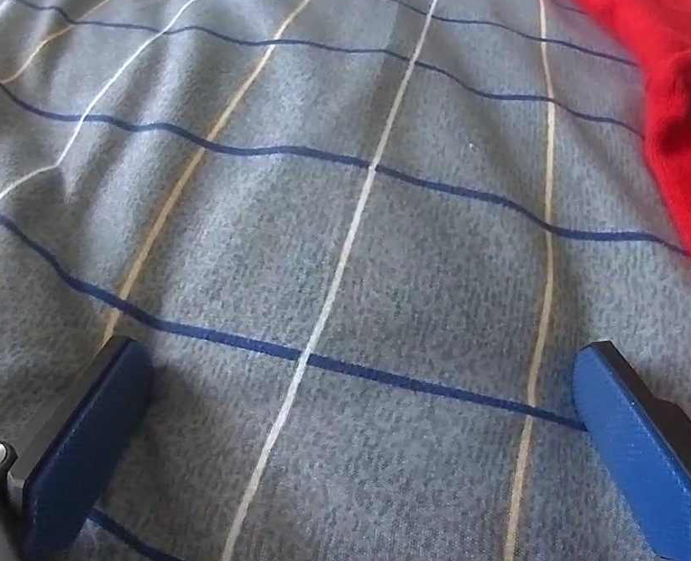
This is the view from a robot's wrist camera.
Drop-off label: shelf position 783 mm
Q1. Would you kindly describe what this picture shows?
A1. The picture shows a grey fabric with blue, white and tan lines, with a bright red cloth at the upper right and a gripper's blue-padded fingers at the lower corners.

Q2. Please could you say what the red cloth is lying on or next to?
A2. The red cloth is next to the grey fabric with crossing lines, at its upper right.

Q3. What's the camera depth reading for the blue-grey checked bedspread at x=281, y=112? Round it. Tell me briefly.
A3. Close to 0.14 metres.

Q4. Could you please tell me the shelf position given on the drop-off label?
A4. The shelf position on the label is 783 mm.

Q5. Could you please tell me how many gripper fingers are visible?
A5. Two gripper fingers.

